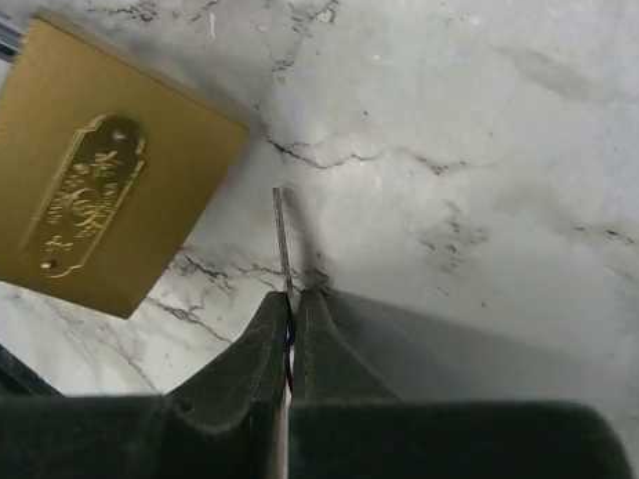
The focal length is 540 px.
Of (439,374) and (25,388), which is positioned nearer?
(439,374)

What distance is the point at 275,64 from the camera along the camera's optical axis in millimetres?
140

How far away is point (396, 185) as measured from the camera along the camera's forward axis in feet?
0.429

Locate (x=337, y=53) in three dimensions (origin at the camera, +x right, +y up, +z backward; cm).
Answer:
(0.4, 4.5, -13.0)

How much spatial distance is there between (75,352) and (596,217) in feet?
0.678

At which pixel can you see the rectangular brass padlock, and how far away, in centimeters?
[95, 184], 12.6 centimeters

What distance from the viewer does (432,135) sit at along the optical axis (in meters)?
0.123

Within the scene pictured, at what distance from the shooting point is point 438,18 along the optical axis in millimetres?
116

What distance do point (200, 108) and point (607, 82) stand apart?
8.5cm

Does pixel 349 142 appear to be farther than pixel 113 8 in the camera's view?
No

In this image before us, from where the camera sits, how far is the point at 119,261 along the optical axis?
14.0 cm

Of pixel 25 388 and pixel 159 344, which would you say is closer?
pixel 159 344

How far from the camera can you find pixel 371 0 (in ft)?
0.401

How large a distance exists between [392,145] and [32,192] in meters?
0.084

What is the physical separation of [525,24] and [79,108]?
0.094 meters

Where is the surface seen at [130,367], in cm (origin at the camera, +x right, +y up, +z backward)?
(-7.3, -5.0, -21.0)

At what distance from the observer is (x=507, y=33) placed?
0.358ft

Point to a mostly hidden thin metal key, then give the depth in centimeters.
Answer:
(280, 243), 15.3 centimeters

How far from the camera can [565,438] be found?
3.3 cm
